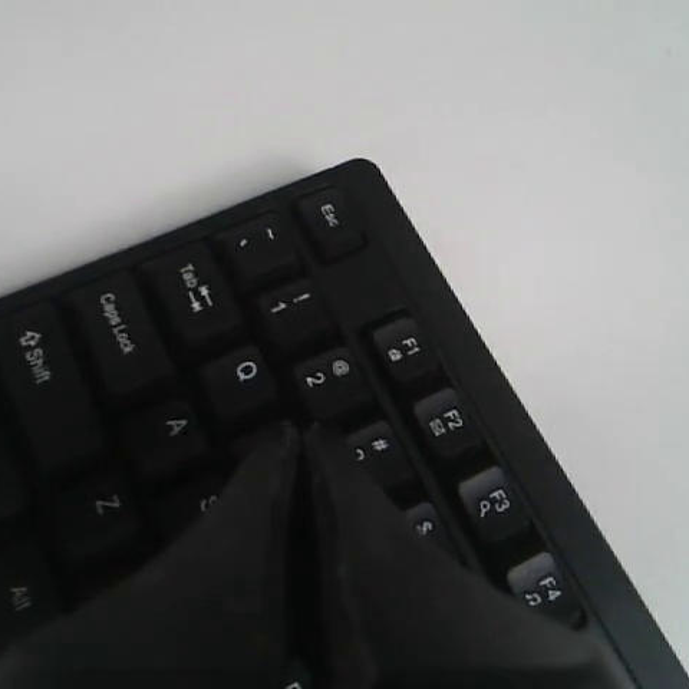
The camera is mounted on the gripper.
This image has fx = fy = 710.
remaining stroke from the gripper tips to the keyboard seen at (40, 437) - 1.2 inches
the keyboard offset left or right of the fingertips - Left by 2.1 inches
